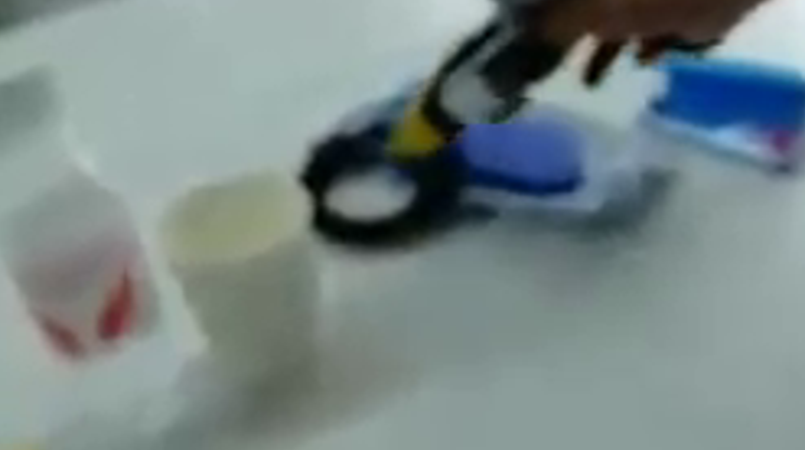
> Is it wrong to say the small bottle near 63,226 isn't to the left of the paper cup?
yes
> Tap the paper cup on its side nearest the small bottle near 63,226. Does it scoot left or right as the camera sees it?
right
